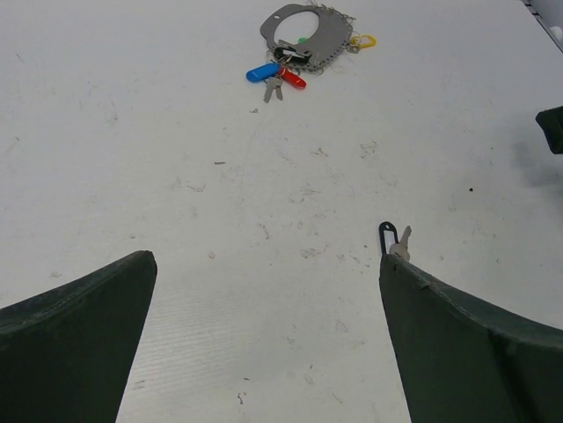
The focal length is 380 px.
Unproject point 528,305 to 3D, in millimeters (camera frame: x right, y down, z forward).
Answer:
(284, 108, 434)

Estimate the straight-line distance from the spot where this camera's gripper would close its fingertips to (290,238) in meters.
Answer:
0.25

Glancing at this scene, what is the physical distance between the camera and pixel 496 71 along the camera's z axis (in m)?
0.65

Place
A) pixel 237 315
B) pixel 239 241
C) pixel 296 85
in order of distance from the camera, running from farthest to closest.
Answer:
pixel 296 85 → pixel 239 241 → pixel 237 315

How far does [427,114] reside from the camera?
1.808 ft

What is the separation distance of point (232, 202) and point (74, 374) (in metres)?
0.32

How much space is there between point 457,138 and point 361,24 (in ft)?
0.81

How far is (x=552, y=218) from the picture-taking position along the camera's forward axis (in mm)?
513

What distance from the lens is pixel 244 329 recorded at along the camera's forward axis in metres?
0.34

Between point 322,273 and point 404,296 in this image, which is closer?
point 404,296

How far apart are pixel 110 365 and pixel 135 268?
3.1 centimetres

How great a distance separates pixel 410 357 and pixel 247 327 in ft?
0.82

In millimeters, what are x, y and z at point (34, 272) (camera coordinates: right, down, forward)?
(-213, 53, 324)

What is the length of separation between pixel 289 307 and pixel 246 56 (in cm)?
34.0

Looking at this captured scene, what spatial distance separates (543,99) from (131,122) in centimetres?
65.9

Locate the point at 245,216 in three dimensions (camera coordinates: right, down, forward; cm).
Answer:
(-3.7, 0.5, 39.9)

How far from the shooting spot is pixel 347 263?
402 mm

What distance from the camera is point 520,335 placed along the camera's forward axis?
2.80 inches

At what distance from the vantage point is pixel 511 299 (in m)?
0.43

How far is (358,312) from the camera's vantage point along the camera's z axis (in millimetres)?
379

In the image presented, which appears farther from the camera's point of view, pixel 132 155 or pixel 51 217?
pixel 132 155

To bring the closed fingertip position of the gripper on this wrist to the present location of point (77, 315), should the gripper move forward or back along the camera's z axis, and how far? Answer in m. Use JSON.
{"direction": "back", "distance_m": 0.056}

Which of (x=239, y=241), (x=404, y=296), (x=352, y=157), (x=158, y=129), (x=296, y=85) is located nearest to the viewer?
(x=404, y=296)

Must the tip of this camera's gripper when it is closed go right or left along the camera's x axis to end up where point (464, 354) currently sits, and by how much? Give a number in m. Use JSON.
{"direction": "right", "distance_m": 0.045}

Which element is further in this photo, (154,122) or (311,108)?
(311,108)

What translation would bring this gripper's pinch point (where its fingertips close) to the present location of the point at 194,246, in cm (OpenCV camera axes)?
(-7.8, 1.5, 22.1)

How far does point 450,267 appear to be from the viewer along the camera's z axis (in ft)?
1.42
